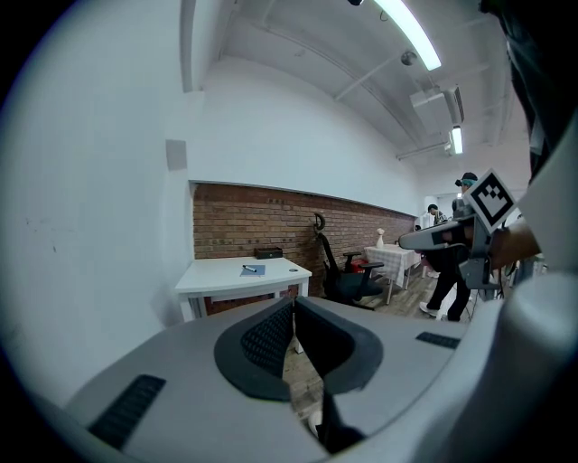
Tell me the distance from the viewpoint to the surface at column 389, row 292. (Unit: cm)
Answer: Looks like 153.0 cm.
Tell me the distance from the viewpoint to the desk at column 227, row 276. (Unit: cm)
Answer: Looks like 76.4 cm.
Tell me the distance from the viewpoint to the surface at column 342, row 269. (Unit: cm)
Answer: Looks like 189.5 cm.
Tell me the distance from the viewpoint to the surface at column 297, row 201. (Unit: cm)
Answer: Looks like 153.0 cm.
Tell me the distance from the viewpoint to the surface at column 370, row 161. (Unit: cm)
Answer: Looks like 202.1 cm.
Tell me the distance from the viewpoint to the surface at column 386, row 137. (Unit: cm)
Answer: Looks like 245.5 cm.
